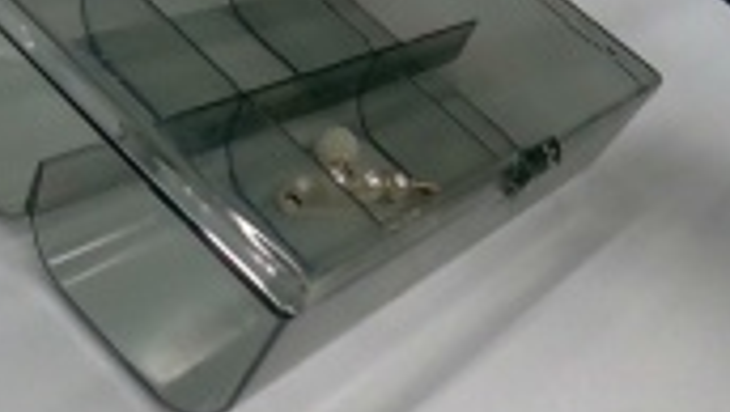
Input: Tell me the distance from the viewpoint to the surface at <341, 23>. [centimetres]
Output: approx. 33.1 cm
Input: Looking at this photo, would you say the small latch is nearer to the camera than the surface at <659, 10>? True or false?
Output: true
